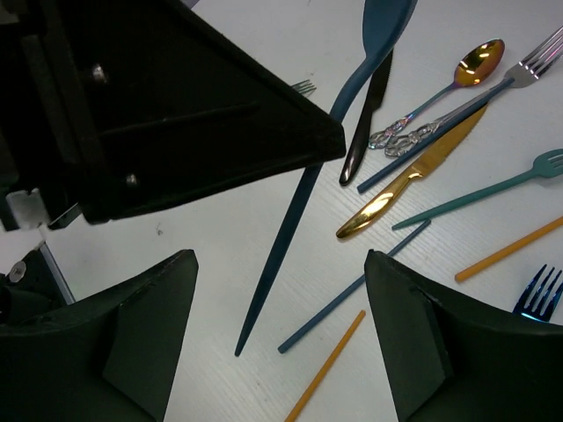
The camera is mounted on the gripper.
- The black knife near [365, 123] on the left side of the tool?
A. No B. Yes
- A.
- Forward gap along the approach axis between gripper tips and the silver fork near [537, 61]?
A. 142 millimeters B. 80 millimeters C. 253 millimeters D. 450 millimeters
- C.
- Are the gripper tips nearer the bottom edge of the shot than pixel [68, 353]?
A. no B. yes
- A.
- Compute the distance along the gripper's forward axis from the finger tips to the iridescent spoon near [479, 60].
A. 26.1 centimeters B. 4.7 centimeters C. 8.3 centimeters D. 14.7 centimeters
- A.
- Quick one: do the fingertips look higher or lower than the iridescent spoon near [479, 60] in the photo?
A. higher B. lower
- B.
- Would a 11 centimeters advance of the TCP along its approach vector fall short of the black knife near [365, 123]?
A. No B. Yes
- B.
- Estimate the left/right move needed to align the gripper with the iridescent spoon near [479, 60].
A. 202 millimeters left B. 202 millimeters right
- B.
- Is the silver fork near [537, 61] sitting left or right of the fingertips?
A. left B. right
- B.
